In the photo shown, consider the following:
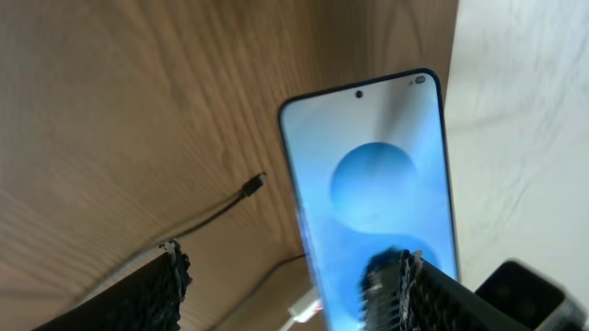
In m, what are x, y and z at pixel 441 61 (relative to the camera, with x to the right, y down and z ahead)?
(0.205, -0.149, 0.421)

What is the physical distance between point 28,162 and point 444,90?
1.671ft

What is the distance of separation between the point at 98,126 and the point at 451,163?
1.918ft

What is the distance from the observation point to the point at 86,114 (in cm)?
20.1

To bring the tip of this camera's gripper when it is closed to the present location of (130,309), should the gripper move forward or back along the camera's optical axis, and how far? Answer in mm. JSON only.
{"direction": "back", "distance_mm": 27}

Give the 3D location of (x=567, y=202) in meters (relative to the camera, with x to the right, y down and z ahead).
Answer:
(0.397, 0.054, 0.433)

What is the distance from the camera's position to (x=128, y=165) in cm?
23.7

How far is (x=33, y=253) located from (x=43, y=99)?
129 millimetres

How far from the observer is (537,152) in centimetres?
41.8

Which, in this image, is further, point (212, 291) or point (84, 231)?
point (212, 291)

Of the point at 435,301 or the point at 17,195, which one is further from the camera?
the point at 17,195

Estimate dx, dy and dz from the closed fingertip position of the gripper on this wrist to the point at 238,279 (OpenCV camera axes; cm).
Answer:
(-8.0, 12.6, 32.4)

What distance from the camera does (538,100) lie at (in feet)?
1.219

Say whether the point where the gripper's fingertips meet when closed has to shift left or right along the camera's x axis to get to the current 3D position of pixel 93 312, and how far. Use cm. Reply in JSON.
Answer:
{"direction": "left", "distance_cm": 4.1}

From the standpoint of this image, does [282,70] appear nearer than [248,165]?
Yes

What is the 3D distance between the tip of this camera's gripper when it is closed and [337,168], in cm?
5.7

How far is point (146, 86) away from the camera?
0.214 metres

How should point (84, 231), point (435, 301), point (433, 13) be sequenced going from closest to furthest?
point (435, 301) → point (84, 231) → point (433, 13)

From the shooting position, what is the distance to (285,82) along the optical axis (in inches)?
11.12

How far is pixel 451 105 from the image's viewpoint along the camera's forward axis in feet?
1.618

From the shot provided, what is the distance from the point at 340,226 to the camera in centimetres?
14.4

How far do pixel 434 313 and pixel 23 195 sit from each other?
26.0 cm

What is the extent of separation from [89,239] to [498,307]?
31.0cm

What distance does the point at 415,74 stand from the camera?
13.1cm

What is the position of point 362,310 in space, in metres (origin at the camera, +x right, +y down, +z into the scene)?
(0.033, 0.074, 0.152)

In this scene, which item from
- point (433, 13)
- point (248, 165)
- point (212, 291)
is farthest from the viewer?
point (212, 291)
